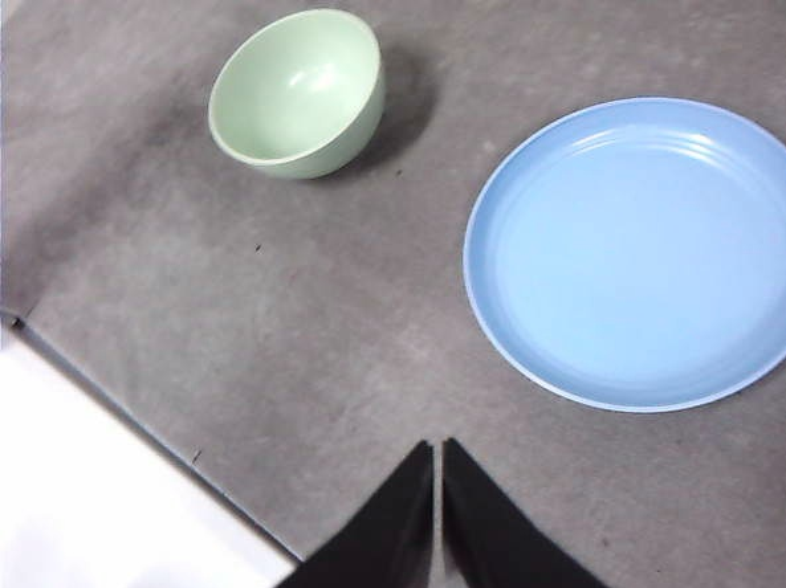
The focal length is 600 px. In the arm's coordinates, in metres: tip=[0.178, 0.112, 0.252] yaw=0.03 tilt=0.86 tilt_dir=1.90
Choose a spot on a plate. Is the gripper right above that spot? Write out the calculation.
Plate: at (648, 253)
Where the gripper would land: (571, 547)
Gap right in the image ≈ 0.063 m
Gap up in the image ≈ 0.166 m
Image right, in the arm's axes = (cos(yaw), sin(yaw)) = (cos(0.03), sin(0.03)) = (1.000, 0.030)
Image up, in the arm's axes = (-sin(yaw), cos(yaw)) = (-0.030, 1.000)
Move = gap right * image right + gap up * image up = 0.063 * (1.000, 0.030) + 0.166 * (-0.030, 1.000) = (0.058, 0.168) m
Target = tip + move = (0.178, 0.112) + (0.058, 0.168) = (0.236, 0.280) m
Distance to move = sqrt(0.058^2 + 0.168^2) = 0.178 m
Lined up (within 0.02 m)? 0.178 >= 0.02, so no
